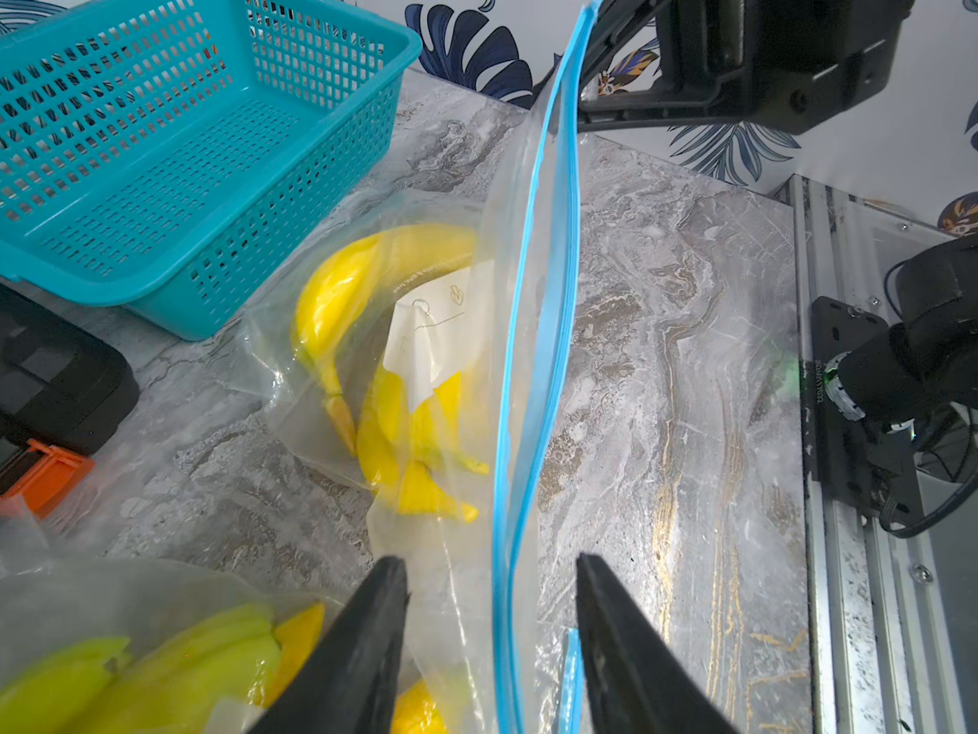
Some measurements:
Input: How far ahead of the fingertips is the banana at (385, 263), measured along the gripper's pointing direction? No need to be exact. Tell me briefly.
Output: Roughly 20 centimeters ahead of the tips.
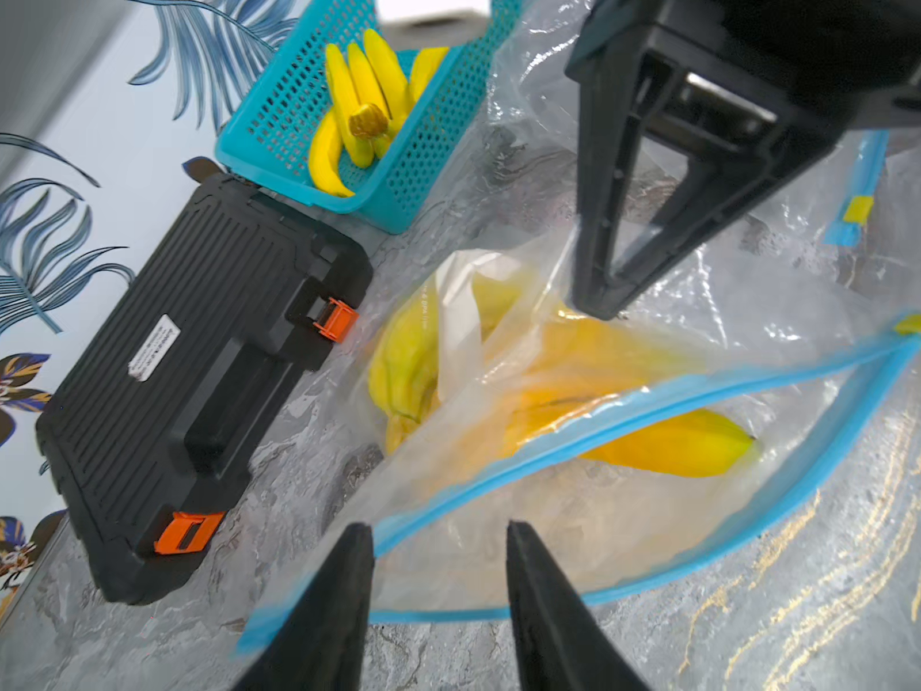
Input: How far ahead of the fingertips is the white label at (166, 332), measured along the gripper's pointing direction? No need to be exact. Tell me briefly.
Output: Roughly 30 centimeters ahead of the tips.
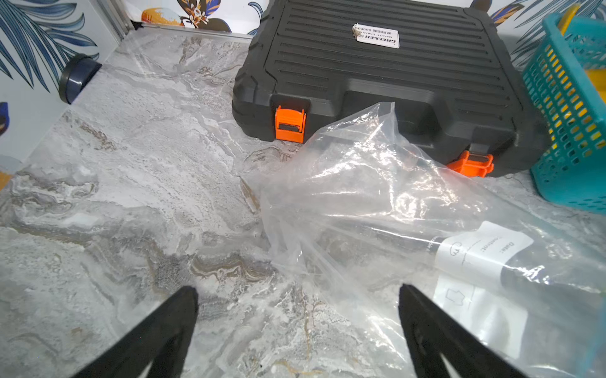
Input: How far ahead of the fingertips is the black case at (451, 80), measured along the gripper's pointing direction? No need to be exact. Tell me briefly.
Output: Roughly 22 centimeters ahead of the tips.
